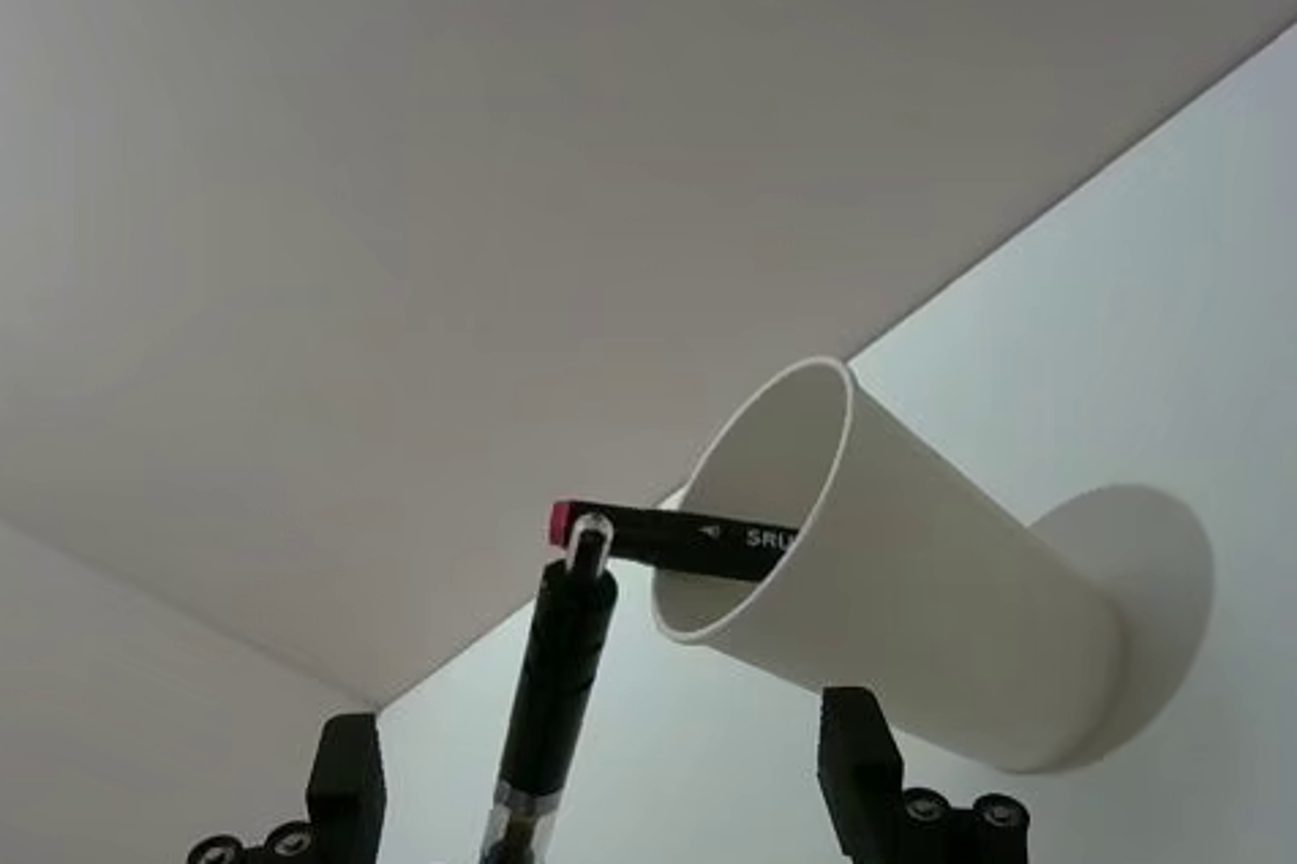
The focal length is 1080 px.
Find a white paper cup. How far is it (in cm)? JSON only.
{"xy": [911, 592], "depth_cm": 26.5}
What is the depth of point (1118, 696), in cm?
29.8
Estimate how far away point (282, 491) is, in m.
0.803
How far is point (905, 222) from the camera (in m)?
0.490
